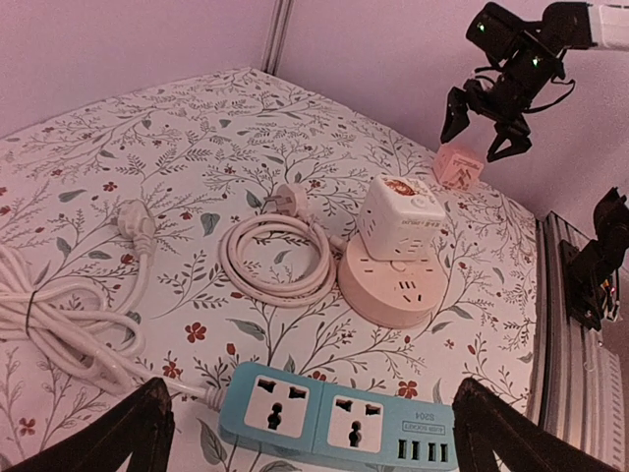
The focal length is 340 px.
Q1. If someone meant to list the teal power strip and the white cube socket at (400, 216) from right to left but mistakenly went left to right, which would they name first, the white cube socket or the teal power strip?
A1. the teal power strip

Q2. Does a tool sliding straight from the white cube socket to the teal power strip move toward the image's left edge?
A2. yes

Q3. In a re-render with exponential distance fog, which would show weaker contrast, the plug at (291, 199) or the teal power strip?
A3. the plug

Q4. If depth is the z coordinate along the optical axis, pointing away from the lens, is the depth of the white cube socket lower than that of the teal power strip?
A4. no

